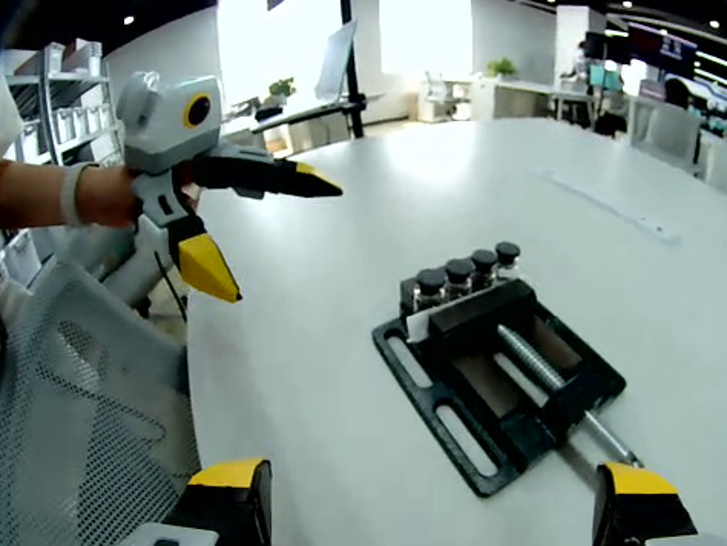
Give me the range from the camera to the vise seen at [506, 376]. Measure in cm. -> approx. 17.9 cm
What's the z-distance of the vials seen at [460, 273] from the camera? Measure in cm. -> approx. 20.8 cm
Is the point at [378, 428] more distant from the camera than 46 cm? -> no
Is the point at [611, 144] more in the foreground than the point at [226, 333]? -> no
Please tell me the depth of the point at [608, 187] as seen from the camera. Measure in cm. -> approx. 45.3 cm
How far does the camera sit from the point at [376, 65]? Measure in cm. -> approx. 417.5 cm
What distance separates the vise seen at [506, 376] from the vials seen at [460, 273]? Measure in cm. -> approx. 7.3 cm
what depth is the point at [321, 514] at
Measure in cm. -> approx. 15.0 cm
